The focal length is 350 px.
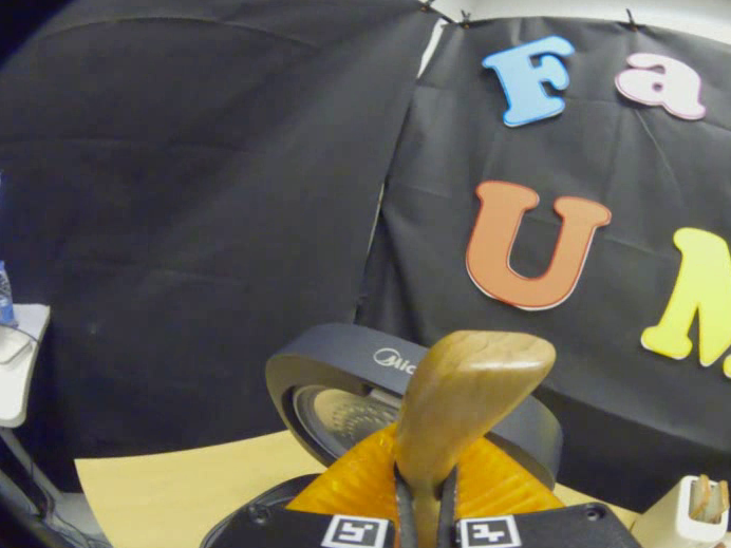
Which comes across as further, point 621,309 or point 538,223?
point 538,223

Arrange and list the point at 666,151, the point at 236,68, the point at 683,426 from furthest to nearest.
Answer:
1. the point at 236,68
2. the point at 666,151
3. the point at 683,426

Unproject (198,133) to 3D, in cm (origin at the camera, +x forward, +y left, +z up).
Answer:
(83.9, 51.3, 47.0)

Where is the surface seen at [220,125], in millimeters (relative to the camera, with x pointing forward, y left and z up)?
(873, 459, 509)

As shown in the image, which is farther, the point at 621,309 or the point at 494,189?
the point at 494,189

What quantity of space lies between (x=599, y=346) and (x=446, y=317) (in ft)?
1.222

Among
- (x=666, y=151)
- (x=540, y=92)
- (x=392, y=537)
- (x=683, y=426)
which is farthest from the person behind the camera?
(x=540, y=92)

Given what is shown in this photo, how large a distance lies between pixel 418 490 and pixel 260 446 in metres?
0.539

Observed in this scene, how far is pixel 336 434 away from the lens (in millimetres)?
264

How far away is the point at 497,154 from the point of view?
74.6 centimetres

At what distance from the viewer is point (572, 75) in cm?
61.9

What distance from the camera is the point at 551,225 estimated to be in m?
0.663

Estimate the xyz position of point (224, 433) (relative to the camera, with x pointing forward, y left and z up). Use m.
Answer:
(1.091, 0.569, -0.670)

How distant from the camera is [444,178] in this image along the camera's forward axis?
2.734 feet

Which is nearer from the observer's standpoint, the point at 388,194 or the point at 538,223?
the point at 538,223

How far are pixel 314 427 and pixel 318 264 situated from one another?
2.118 feet

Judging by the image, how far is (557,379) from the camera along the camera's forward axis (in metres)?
0.621

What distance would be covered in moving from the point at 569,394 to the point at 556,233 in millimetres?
408

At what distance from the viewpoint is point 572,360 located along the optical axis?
23.98 inches

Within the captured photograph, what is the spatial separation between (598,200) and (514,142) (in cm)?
26.2

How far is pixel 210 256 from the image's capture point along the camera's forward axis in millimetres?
968

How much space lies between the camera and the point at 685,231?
18.70 inches

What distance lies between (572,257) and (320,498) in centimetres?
72.7
